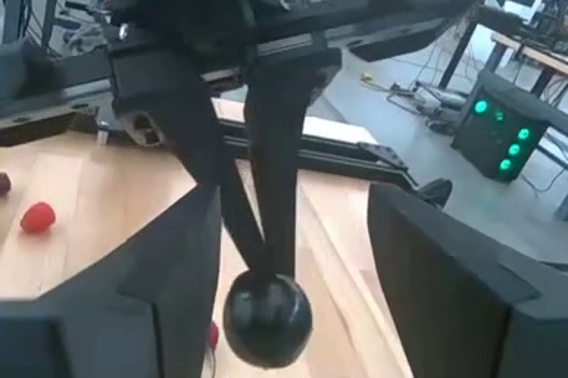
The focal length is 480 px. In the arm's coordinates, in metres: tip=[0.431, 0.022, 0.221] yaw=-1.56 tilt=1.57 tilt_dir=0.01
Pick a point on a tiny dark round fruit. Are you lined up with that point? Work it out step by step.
Tiny dark round fruit: pixel (268, 316)
Spot straight below the gripper: (237, 345)
Error right in the image ≈ 0.006 m
Error up in the image ≈ 0.005 m
Image right, in the arm's axes = (cos(yaw), sin(yaw)) = (cos(-1.56), sin(-1.56)) = (0.011, -1.000)
Image up, in the arm's axes = (-sin(yaw), cos(yaw)) = (1.000, 0.011)
Move = error right × image right + error up × image up = 0.006 × (0.011, -1.000) + 0.005 × (1.000, 0.011) = (0.005, -0.006) m
New position = tip + move = (0.431, 0.022) + (0.005, -0.006) = (0.436, 0.016) m
Length of the move = √(0.005² + (-0.006)²) = 0.008 m
Lined up (within 0.02 m)? 0.008 < 0.02, so yes
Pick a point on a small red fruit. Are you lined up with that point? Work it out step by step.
Small red fruit: pixel (37, 221)
Spot straight below the gripper: (237, 345)
Error right in the image ≈ -0.131 m
Error up in the image ≈ 0.250 m
Image right, in the arm's axes = (cos(yaw), sin(yaw)) = (cos(-1.56), sin(-1.56)) = (0.011, -1.000)
Image up, in the arm's axes = (-sin(yaw), cos(yaw)) = (1.000, 0.011)
Move = error right × image right + error up × image up = -0.131 × (0.011, -1.000) + 0.250 × (1.000, 0.011) = (0.249, 0.134) m
New position = tip + move = (0.431, 0.022) + (0.249, 0.134) = (0.680, 0.156) m
Length of the move = √(0.249² + 0.134²) = 0.283 m
Lined up (within 0.02 m)? 0.283 ≥ 0.02, so no
